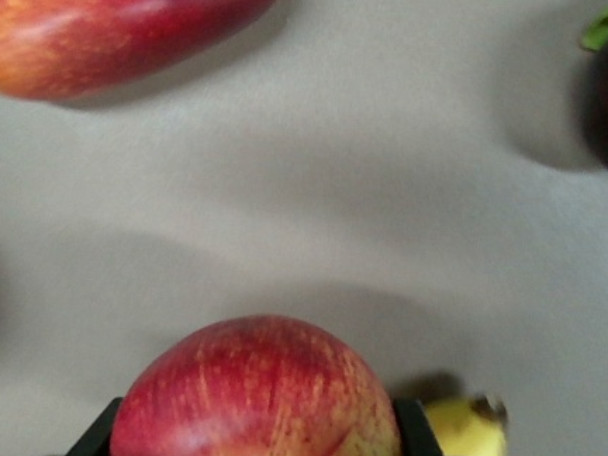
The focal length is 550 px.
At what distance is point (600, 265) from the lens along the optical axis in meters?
0.21

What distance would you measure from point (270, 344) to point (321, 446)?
2.6 cm

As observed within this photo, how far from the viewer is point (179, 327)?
21.3 centimetres

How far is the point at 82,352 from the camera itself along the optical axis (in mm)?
215

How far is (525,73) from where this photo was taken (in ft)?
0.65

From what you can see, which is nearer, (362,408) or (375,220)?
(362,408)

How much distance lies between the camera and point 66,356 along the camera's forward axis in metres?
0.21

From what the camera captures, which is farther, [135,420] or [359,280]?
[359,280]

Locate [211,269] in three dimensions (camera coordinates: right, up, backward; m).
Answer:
(-0.035, -0.016, -0.209)

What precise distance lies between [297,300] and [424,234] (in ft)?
0.18

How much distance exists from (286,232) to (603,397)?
0.475ft

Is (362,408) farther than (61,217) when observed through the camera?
No

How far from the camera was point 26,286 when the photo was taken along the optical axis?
21.0cm

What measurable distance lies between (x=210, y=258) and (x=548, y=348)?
0.14 meters

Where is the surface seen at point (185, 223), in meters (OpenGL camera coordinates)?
(-0.045, 0.002, -0.206)

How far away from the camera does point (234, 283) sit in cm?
21.0

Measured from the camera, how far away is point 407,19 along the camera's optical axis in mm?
193

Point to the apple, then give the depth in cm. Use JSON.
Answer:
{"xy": [251, 435], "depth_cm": 11.1}
